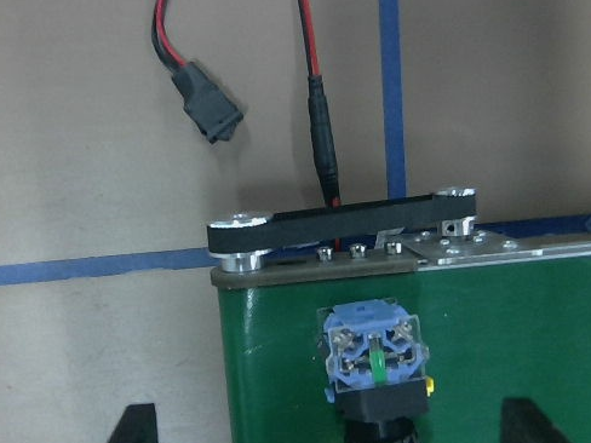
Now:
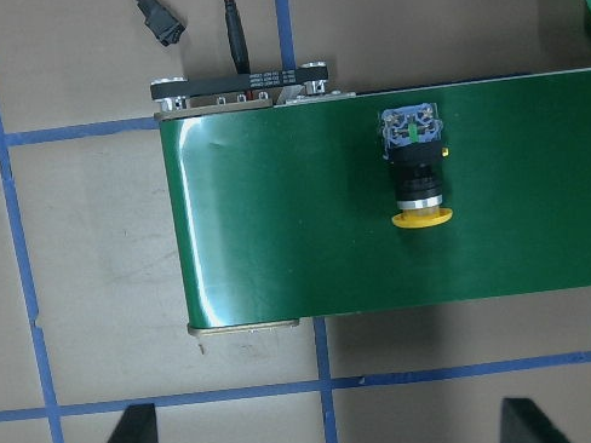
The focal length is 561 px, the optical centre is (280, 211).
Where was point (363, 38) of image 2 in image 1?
[508, 142]
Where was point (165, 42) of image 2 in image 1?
[213, 139]
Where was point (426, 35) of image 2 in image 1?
out of view
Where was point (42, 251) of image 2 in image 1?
out of view
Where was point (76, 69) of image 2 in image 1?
[63, 173]
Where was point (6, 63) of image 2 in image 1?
out of view
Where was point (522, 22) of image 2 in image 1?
out of view
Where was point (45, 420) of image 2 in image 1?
out of view
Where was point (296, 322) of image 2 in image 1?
out of view
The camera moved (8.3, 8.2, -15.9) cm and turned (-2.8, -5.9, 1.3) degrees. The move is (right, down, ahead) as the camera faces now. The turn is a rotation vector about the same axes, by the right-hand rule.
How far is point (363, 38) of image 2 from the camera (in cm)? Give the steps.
Match in image 1: (508, 142)
Lens distortion: small
Without the rotation = (508, 142) rotated by (2.8, 5.9, -1.3) degrees = (579, 104)
Parallax in x = 579 - 363 = 216 px
Pixels from centre = 579 - 280 = 299 px
Depth = (focal length · move right - pixels from centre · move ahead) / parallax = (561 · 8.3 - 299 · (-15.9)) / 216 = (4656.3 - (-4754.1)) / 216 = 9410.4 / 216 = 43.6 cm
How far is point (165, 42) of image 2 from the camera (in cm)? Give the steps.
Match in image 1: (213, 139)
Lens distortion: small
Without the rotation = (213, 139) rotated by (2.8, 5.9, -1.3) degrees = (269, 112)
Parallax in x = 269 - 165 = 104 px
Pixels from centre = 269 - 280 = -11 px
Depth = (focal length · move right - pixels from centre · move ahead) / parallax = (561 · 8.3 - (-11) · (-15.9)) / 104 = (4656.3 - 174.9) / 104 = 4481.4 / 104 = 43.1 cm
